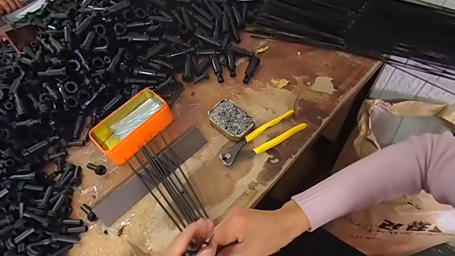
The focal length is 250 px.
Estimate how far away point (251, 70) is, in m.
0.544
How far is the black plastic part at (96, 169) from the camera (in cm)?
47.2
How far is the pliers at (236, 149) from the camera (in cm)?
46.2
